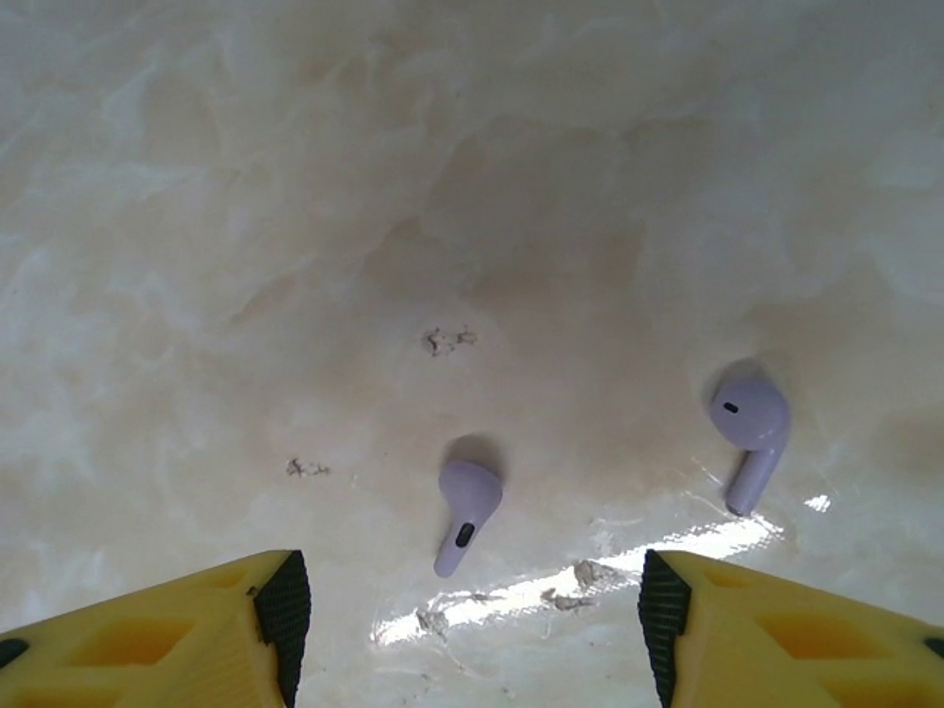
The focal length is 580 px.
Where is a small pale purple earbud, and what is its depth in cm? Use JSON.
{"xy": [748, 406], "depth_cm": 13.0}
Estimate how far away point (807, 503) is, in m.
0.14
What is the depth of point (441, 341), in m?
0.15
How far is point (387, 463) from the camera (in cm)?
15.5
